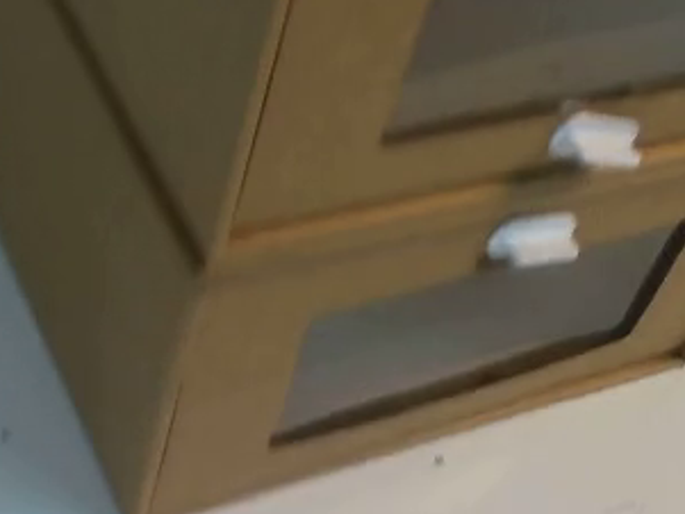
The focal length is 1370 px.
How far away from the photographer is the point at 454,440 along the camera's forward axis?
479mm

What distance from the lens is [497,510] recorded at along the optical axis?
46.4cm

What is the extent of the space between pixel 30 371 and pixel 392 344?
12.1 cm

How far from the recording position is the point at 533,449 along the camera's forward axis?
486 mm

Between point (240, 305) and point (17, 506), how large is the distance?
0.377ft

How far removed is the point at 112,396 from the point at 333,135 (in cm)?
13.0

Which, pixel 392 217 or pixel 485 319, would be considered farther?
pixel 485 319

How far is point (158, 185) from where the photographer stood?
1.159 ft

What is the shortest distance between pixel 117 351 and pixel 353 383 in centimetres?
8.1

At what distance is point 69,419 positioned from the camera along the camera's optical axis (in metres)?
0.442

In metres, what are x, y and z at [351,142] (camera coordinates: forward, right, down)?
(0.326, 0.002, -0.027)

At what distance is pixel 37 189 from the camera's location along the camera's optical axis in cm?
43.2

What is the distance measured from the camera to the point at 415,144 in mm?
341

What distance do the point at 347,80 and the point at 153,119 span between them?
6.0cm

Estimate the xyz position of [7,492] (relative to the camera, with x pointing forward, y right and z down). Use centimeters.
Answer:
(42.0, -10.3, 7.3)

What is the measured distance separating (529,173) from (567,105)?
22 millimetres

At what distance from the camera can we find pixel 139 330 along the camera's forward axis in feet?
1.234

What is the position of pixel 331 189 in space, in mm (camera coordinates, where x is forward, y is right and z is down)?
(337, -3, -16)

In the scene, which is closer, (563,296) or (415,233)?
(415,233)

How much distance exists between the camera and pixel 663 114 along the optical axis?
1.279 ft
